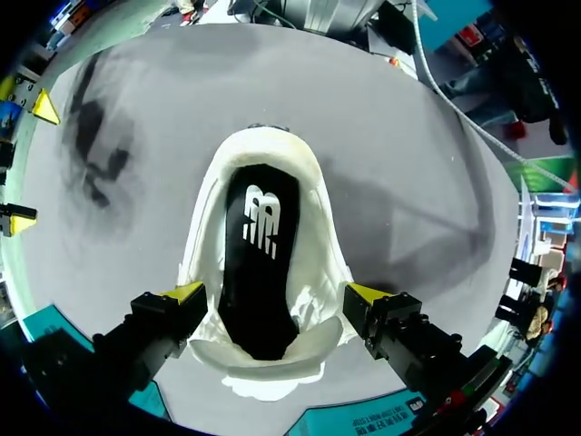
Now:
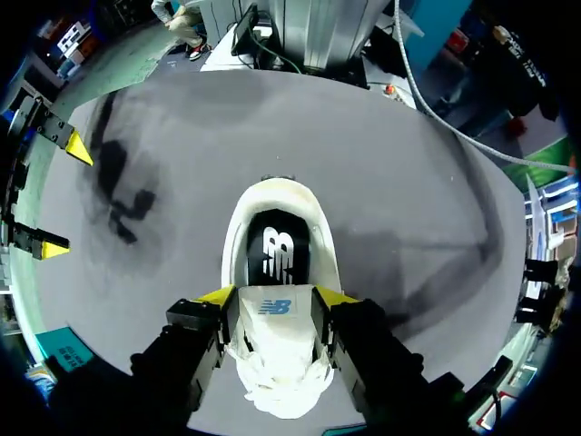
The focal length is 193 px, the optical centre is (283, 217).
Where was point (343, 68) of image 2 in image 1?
[346, 36]
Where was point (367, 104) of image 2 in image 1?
[369, 67]
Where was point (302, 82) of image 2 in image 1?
[301, 38]
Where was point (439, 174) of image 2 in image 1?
[439, 153]
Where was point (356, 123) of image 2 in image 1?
[355, 85]
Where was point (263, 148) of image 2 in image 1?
[249, 100]
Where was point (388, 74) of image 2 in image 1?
[394, 48]
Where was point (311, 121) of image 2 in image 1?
[306, 76]
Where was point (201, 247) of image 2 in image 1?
[174, 208]
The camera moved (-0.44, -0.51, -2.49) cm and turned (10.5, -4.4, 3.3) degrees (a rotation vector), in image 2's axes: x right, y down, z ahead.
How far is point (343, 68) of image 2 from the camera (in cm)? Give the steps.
In image 1: (346, 36)
Lens distortion: too large to triangulate
Estimated depth ≈ 52.6 cm
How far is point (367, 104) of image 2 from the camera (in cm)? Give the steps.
In image 1: (369, 67)
Lens distortion: too large to triangulate
Estimated depth ≈ 25.5 cm
